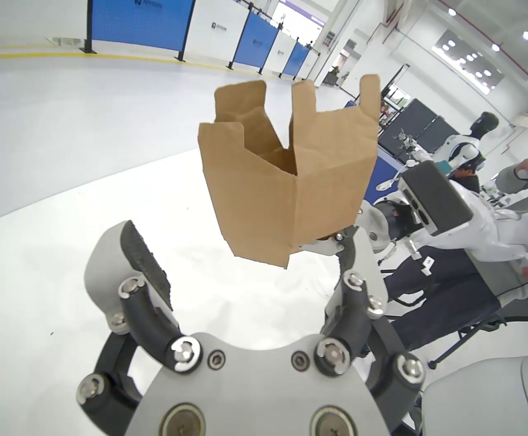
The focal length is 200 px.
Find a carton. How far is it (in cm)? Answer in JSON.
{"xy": [284, 182], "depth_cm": 15.9}
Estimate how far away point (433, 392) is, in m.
0.348
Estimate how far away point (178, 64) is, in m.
2.782
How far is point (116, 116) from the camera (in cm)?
150.3
